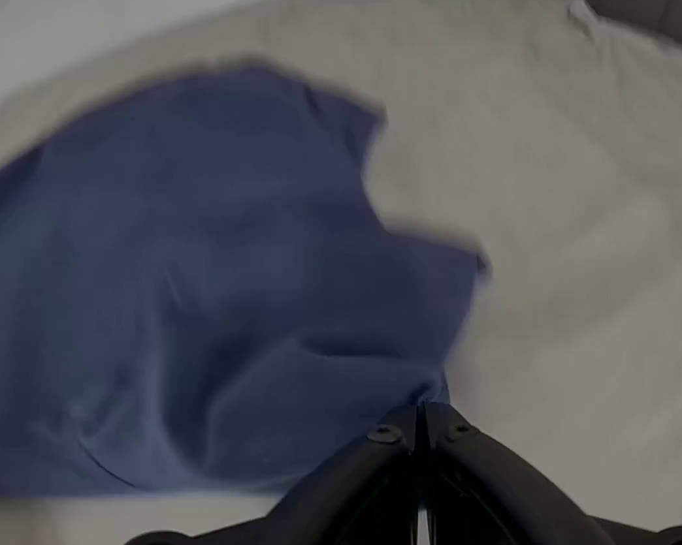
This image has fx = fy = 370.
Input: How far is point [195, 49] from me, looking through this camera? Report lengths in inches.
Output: Approx. 16.8 inches
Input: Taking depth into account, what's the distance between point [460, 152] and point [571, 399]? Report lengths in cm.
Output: Approx. 18.2 centimeters
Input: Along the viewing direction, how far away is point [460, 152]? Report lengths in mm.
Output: Approx. 247 millimeters
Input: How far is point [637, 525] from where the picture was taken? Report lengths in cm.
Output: Approx. 10.4 centimeters
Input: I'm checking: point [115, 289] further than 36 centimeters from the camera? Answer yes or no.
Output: No
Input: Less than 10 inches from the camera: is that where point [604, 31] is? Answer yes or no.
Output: No
